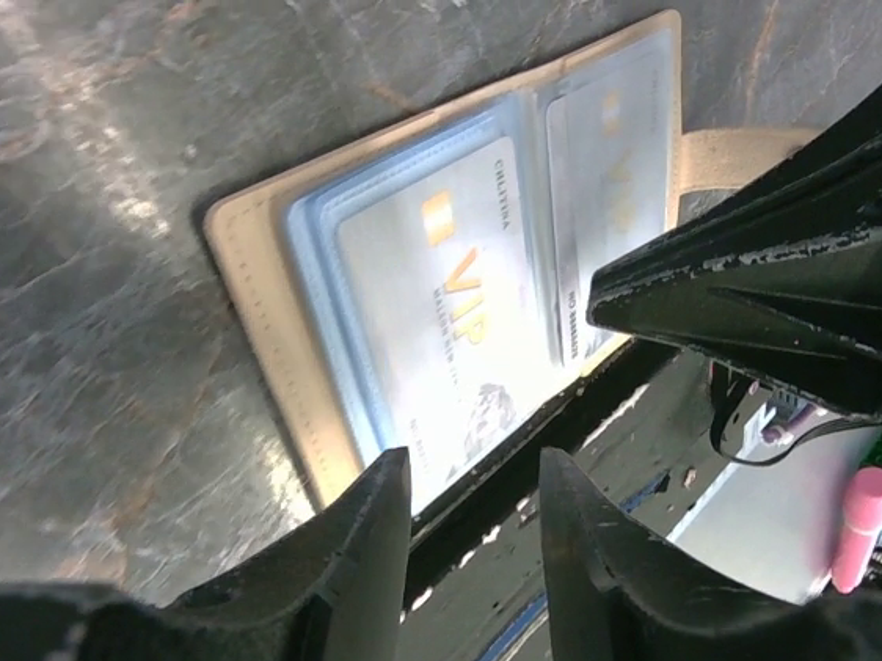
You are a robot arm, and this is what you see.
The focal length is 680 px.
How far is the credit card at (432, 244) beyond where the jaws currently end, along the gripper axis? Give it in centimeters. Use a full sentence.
The forward distance from the fingertips along the gripper's pointing direction to the credit card at (432, 244) is 4.5 centimetres.
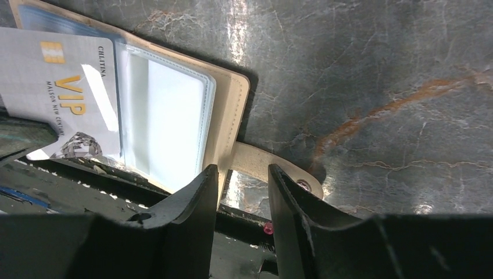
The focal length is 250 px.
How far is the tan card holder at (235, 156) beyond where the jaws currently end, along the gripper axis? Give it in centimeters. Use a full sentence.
The forward distance from the fingertips along the gripper's pointing direction to the tan card holder at (235, 156) is 1.0 centimetres.
